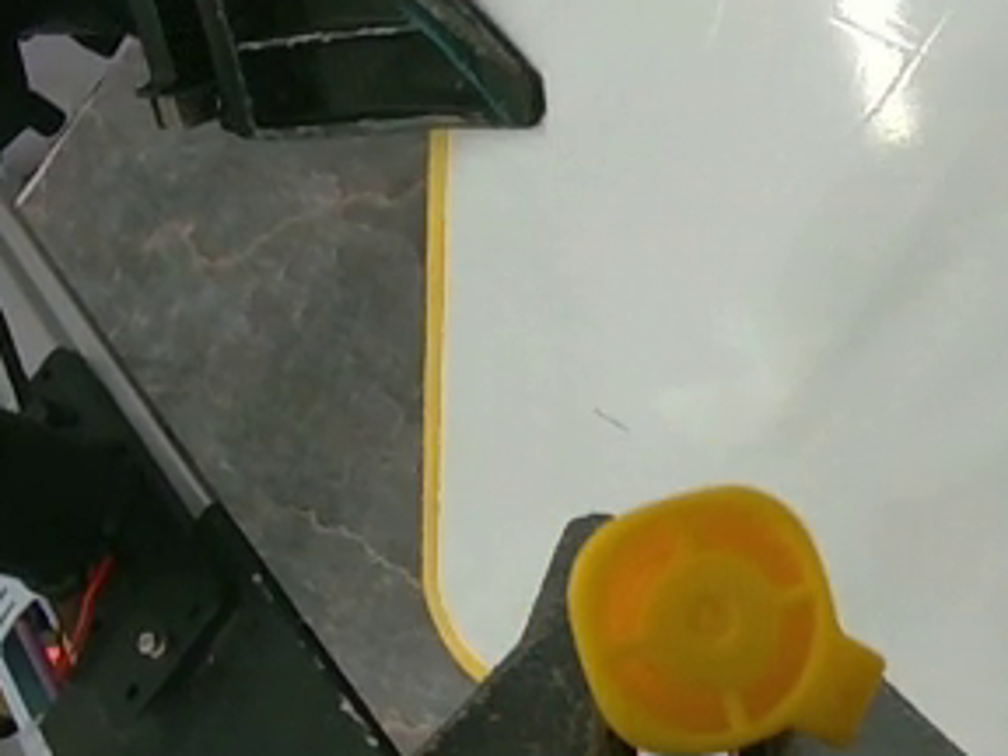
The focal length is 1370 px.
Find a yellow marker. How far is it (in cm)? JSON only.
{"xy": [712, 649], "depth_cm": 8.8}
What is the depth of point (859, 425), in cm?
27.3
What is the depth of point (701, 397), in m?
0.298
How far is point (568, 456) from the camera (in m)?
0.327
